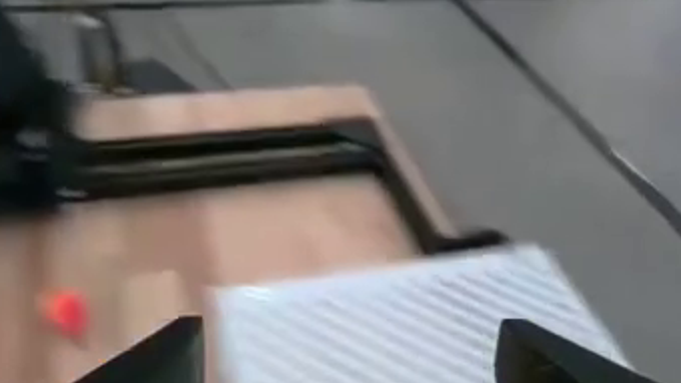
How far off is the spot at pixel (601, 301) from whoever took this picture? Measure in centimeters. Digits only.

177.2

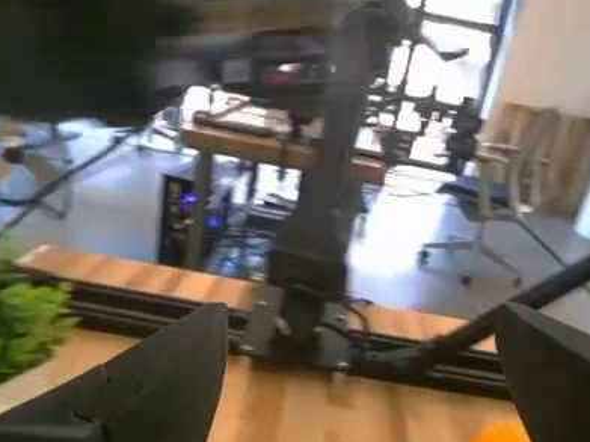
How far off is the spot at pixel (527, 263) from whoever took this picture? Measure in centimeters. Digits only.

335.4

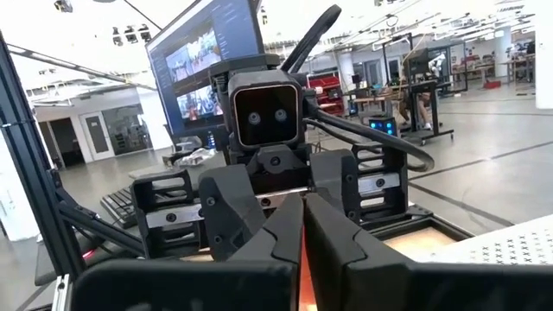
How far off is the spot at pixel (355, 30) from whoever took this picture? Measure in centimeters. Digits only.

532.0

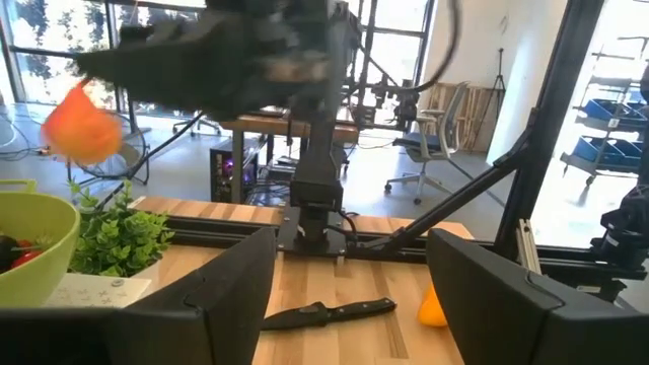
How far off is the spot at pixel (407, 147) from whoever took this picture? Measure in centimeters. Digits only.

328.6

